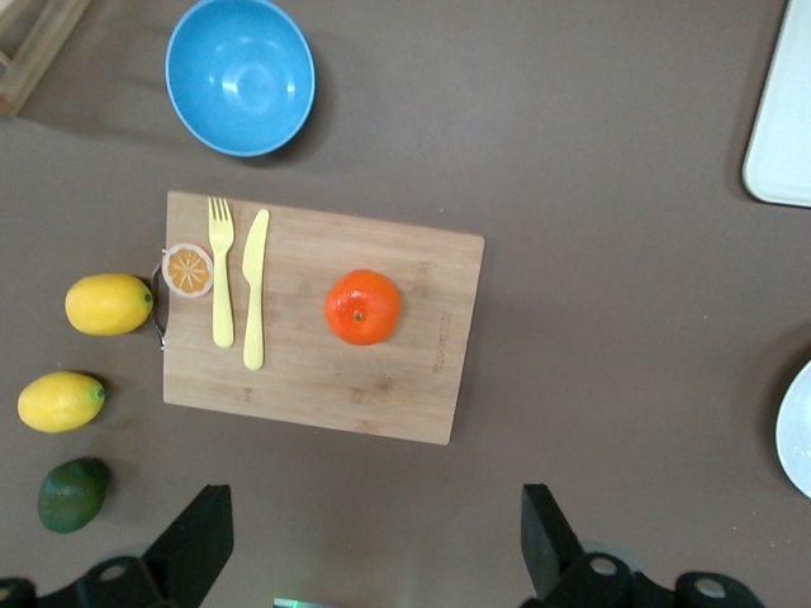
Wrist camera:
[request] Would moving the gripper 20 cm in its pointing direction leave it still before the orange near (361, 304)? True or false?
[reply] true
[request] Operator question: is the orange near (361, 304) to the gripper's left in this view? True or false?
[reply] true
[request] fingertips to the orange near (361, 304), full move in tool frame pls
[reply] left 3.5 cm, up 4.0 cm, forward 30.3 cm
